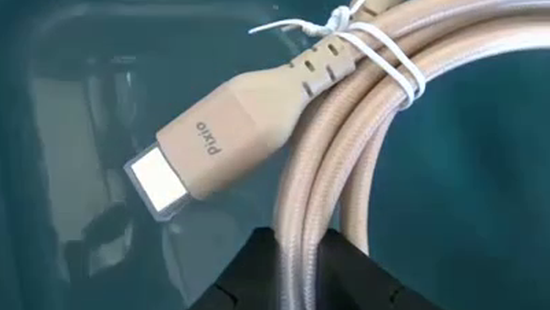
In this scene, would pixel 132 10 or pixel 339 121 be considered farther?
pixel 132 10

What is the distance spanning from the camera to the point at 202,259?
19.2 cm

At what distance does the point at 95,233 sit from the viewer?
0.575 ft

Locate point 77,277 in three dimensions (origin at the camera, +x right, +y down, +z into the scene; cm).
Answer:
(-7.7, 4.8, 16.8)

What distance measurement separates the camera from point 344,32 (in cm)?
10.2

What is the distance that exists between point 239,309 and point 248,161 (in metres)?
0.040

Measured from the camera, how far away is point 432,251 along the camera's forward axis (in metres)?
0.204

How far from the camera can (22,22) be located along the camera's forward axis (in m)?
0.176

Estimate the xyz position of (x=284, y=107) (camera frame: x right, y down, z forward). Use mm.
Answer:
(2, -10, 98)

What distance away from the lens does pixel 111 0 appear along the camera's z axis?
0.199m

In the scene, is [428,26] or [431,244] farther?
[431,244]

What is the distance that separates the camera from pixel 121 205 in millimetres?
183

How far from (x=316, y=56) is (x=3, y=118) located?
0.127 m

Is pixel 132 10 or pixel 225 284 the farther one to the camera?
pixel 132 10

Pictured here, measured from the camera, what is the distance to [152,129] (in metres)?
0.197

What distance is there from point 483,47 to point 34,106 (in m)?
0.162

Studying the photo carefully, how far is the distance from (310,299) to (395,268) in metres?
0.130
